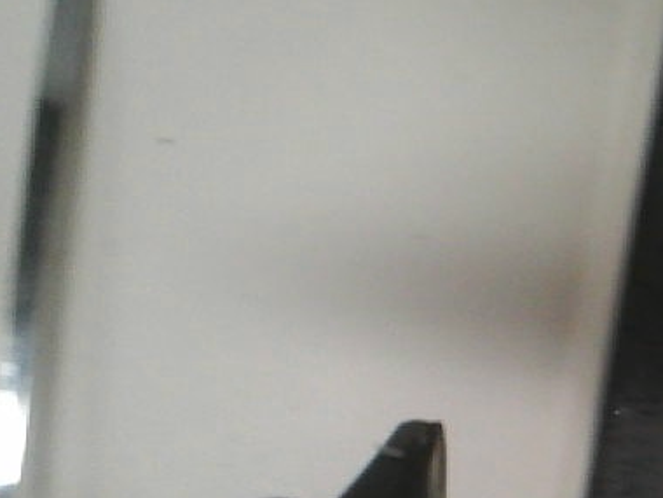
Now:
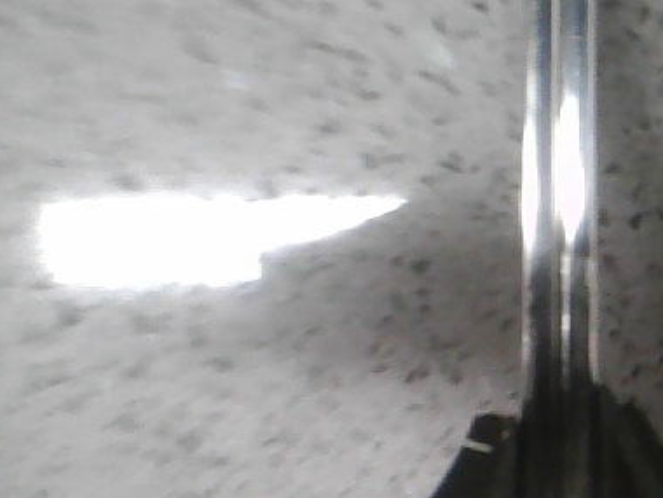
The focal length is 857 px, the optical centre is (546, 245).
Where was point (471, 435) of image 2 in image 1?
on the gripper
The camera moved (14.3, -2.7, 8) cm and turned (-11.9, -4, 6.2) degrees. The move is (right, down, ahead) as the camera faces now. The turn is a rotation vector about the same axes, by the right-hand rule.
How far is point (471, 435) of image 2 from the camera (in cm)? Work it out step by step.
Same point in image 1: it moves with the camera, so can't triangulate
Estimated depth: about 10.6 cm
